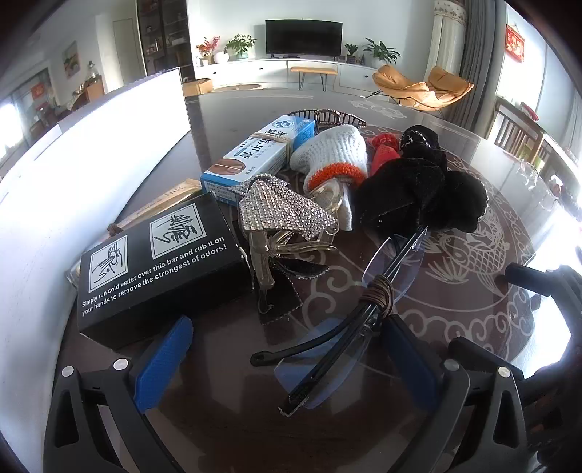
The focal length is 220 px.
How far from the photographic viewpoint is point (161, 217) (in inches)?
4.70

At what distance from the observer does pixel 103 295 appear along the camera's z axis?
88 millimetres

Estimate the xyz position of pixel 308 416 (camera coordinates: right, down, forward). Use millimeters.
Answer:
(11, 79, 86)

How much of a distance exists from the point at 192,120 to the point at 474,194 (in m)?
0.379

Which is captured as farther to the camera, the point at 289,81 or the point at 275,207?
the point at 289,81

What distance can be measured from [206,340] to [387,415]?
0.104m

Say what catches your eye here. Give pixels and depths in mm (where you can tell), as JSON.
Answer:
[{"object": "black box", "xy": [160, 269], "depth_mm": 99}, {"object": "white knit glove", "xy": [331, 153], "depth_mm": 154}, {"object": "folded glasses", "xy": [364, 317]}, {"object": "rhinestone hair clip", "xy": [280, 215], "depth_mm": 90}, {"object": "blue-and-white carton", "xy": [255, 156], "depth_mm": 176}]

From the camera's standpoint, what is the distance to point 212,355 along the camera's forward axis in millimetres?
104

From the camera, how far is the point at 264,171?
174 mm

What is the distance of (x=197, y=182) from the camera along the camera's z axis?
0.619 ft

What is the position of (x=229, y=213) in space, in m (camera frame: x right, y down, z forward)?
(-0.043, -0.029, 0.164)

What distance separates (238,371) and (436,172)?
0.175 meters

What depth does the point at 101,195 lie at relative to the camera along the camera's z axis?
0.132 m

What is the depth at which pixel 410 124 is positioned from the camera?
0.312 m

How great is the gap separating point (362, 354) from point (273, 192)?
0.301 ft

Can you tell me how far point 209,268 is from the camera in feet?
0.327

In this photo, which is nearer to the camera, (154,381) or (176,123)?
(154,381)

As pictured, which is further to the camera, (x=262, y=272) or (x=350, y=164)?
(x=350, y=164)
